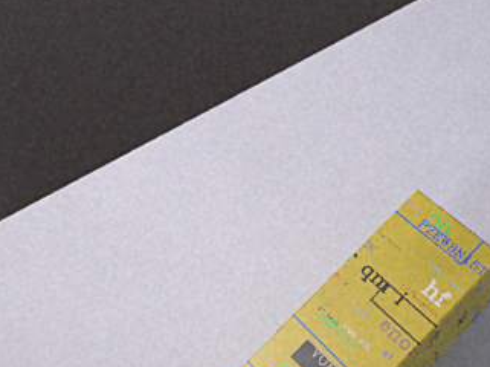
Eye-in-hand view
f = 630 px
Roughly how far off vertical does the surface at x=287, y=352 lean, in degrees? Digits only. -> 90
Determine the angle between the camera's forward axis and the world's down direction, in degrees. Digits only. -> 31
